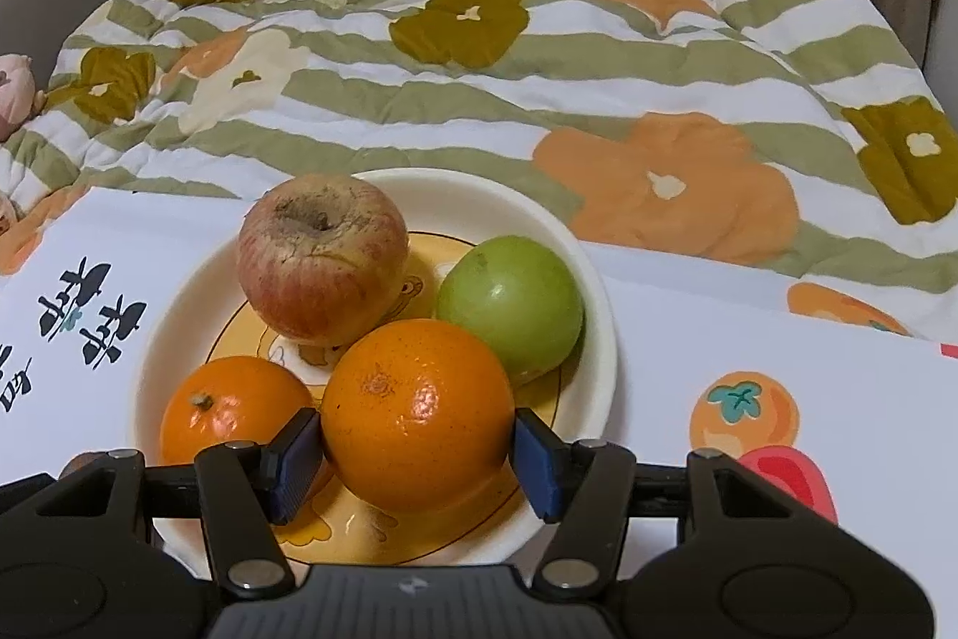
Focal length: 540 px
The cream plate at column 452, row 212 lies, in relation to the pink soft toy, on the right side of it in the image.
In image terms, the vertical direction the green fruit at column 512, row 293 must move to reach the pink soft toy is up.
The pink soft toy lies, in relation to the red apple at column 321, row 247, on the left side of it in the image.
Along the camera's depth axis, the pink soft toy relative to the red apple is farther.
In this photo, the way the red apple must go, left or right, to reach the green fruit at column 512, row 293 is right.
